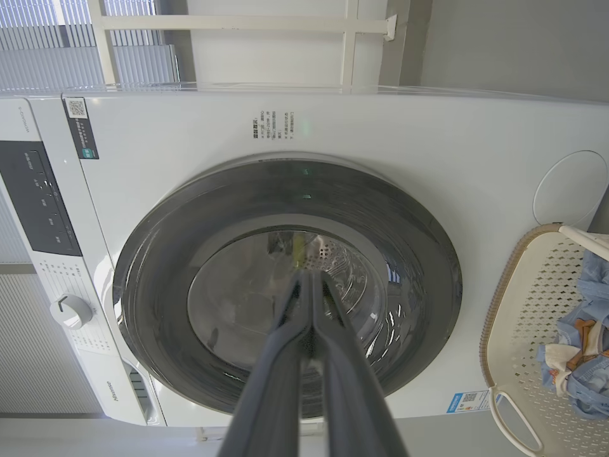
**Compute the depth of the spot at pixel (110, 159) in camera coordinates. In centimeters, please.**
36.5 cm

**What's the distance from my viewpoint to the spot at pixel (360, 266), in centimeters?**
46.3 cm

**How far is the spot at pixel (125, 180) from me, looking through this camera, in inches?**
14.8 in

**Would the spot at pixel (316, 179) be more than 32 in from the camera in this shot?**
nope

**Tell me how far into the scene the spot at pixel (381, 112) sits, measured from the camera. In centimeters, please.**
35.3 cm

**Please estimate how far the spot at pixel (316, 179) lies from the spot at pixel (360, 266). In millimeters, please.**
181 mm

